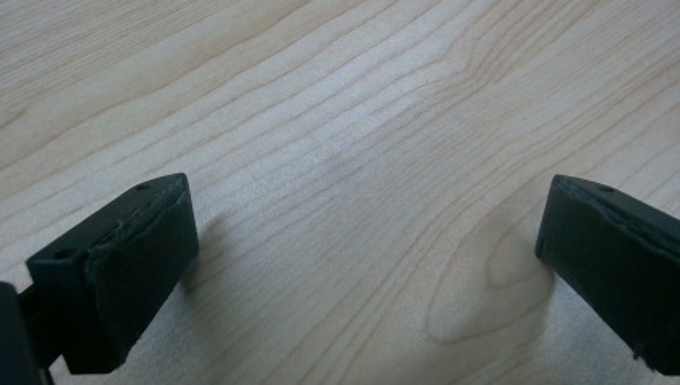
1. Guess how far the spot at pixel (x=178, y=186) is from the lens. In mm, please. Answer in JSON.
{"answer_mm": 79}
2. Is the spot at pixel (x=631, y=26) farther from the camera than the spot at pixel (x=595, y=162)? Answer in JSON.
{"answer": true}
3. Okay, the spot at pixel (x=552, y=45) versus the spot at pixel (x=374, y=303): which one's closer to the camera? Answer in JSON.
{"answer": "spot at pixel (x=374, y=303)"}
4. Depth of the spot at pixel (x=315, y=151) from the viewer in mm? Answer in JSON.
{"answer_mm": 107}
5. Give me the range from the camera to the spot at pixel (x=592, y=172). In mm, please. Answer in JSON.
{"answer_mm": 106}
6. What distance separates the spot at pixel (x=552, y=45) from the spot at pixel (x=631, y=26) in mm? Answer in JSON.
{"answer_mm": 33}
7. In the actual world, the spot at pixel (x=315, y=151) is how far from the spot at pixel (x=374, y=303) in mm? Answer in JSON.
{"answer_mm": 48}
